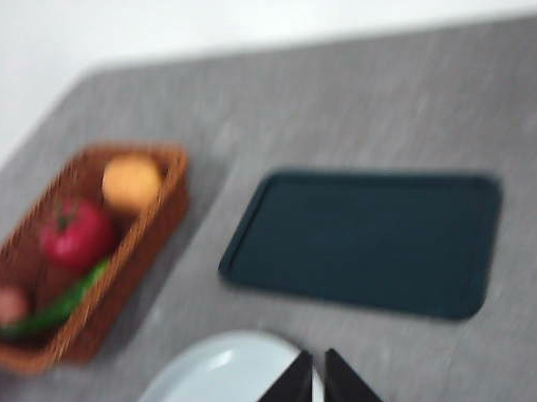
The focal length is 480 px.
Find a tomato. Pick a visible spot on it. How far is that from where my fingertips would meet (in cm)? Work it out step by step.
Where the fingertips would meet: pixel (319, 366), depth ≈ 12.3 cm
Tomato: pixel (78, 236), depth ≈ 52.5 cm
Forward = object depth - fingertip depth = 52.5 - 12.3 = 40.2 cm
Right of the fingertips ≈ -26.1 cm
Down from the fingertips ≈ -4.6 cm
Distance = sqrt(forward^2 + right^2 + down^2) = sqrt(40.2^2 + (-26.1)^2 + (-4.6)^2) = 48.1 cm
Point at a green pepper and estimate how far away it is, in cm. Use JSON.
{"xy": [52, 316], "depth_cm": 49.9}
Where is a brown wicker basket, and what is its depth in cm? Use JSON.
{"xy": [17, 263], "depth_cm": 56.5}
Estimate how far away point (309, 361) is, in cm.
11.9
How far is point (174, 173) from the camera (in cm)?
53.0
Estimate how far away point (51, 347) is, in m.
0.438
